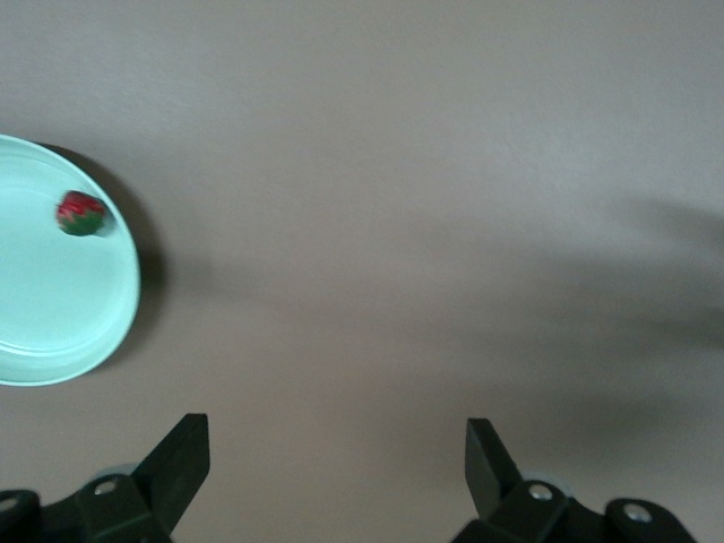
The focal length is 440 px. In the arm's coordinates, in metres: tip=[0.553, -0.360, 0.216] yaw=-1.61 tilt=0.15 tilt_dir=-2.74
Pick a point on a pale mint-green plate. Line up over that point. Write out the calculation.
Pale mint-green plate: pixel (69, 287)
Spot straight below the gripper: (336, 293)
Offset right in the picture ≈ -0.219 m
Offset up in the picture ≈ 0.012 m
Picture right, in the arm's axes = (cos(yaw), sin(yaw)) = (cos(-1.61), sin(-1.61)) = (-0.039, -0.999)
Picture up, in the arm's axes = (-sin(yaw), cos(yaw)) = (0.999, -0.039)
Move = offset right * picture right + offset up * picture up = -0.219 * (-0.039, -0.999) + 0.012 * (0.999, -0.039) = (0.021, 0.218) m
Target = tip + move = (0.553, -0.360) + (0.021, 0.218) = (0.574, -0.142) m
Length of the move = sqrt(0.021^2 + 0.218^2) = 0.219 m
Already lined up (within 0.02 m)? 0.219 >= 0.02, so no
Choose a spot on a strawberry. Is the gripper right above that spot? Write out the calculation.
Strawberry: pixel (82, 212)
Spot straight below the gripper: (336, 293)
Offset right in the picture ≈ -0.184 m
Offset up in the picture ≈ 0.076 m
Picture right, in the arm's axes = (cos(yaw), sin(yaw)) = (cos(-1.61), sin(-1.61)) = (-0.039, -0.999)
Picture up, in the arm's axes = (-sin(yaw), cos(yaw)) = (0.999, -0.039)
Move = offset right * picture right + offset up * picture up = -0.184 * (-0.039, -0.999) + 0.076 * (0.999, -0.039) = (0.083, 0.181) m
Target = tip + move = (0.553, -0.360) + (0.083, 0.181) = (0.636, -0.179) m
Length of the move = sqrt(0.083^2 + 0.181^2) = 0.199 m
Lined up (within 0.02 m)? 0.199 >= 0.02, so no
